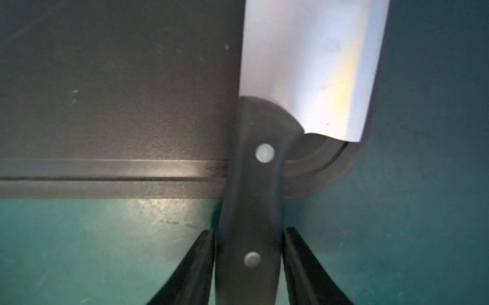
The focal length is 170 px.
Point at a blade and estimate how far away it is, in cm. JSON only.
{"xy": [309, 66], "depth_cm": 7.7}
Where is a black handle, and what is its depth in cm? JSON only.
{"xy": [254, 198], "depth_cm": 7.7}
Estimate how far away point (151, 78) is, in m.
0.085
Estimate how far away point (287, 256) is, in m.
0.081
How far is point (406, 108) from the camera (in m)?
0.097
